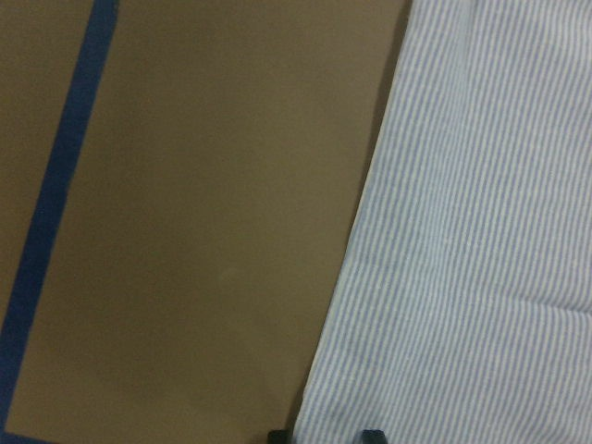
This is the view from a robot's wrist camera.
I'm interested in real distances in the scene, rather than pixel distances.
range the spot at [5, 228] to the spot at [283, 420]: 119 millimetres
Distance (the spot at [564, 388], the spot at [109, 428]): 163 millimetres
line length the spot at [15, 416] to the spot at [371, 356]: 125 millimetres
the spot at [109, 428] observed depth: 149 millimetres
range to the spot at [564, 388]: 156 millimetres
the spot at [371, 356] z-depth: 151 millimetres
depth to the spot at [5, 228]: 150 millimetres
